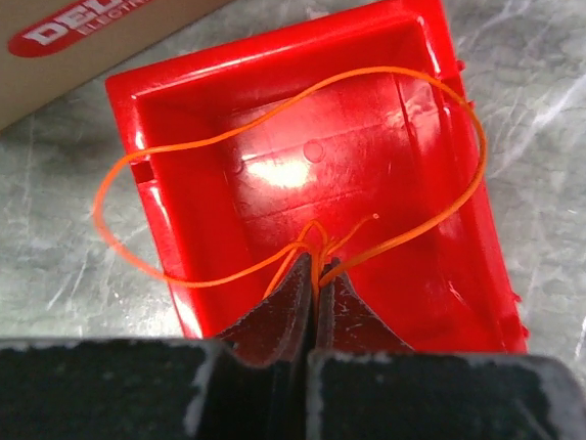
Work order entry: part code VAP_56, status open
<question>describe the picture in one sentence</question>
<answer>A wrist-camera view of a dark gripper holding a looped orange cord over a red plastic bin on a grey marbled surface, with part of a cardboard box at the top left.</answer>
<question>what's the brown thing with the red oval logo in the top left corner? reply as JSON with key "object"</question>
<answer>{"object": "cardboard box"}</answer>
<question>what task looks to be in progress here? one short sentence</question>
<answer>The gripper seems to be picking a cord out of a bin or placing it in.</answer>
<question>Is the point at x=433, y=107 more in the foreground than the red bin @ x=360, y=147? Yes or no?</question>
<answer>Yes.</answer>
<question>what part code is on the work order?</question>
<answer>VAP_56</answer>
<question>Depth to the point at x=551, y=50, please.</question>
<answer>Approximately 21.1 centimetres.</answer>
